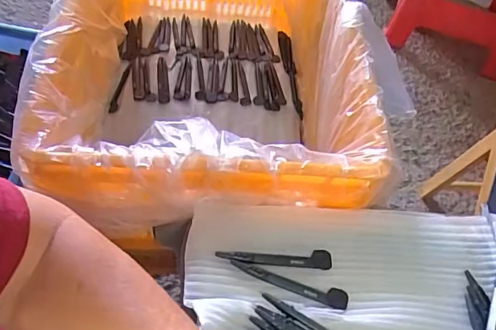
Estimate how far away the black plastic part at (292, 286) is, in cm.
39.1
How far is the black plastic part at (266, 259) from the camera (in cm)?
40.7
